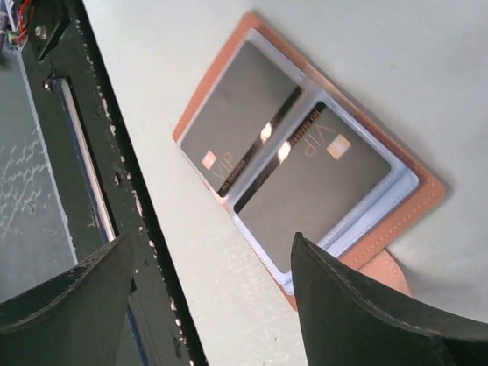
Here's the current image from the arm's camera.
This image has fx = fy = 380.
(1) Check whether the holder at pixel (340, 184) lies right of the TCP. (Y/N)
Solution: Y
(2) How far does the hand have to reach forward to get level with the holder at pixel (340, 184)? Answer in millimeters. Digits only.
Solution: 49
